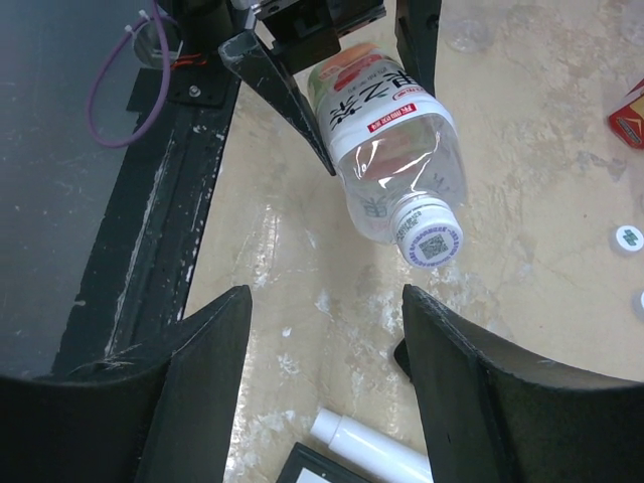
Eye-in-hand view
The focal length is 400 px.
<question>Under the convention that brightness falls off with distance from the lens in a depth image, which object shows up more brightly, the white tube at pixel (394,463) or the bottle at pixel (389,138)?</question>
<answer>the bottle</answer>
<question>Cropping slivers off the image's lower edge, which object is lost sooner, the white tube or the bottle at pixel (389,138)?</question>
<answer>the white tube</answer>
<question>If a function returns true when its first argument is nearer the camera, does `check(the white tube, the cap at pixel (426,226))` return true?</question>
<answer>no</answer>
<question>Which of the white tube or the bottle at pixel (389,138) survives longer if the picture is cropped upward from its bottom?</question>
<answer>the bottle</answer>
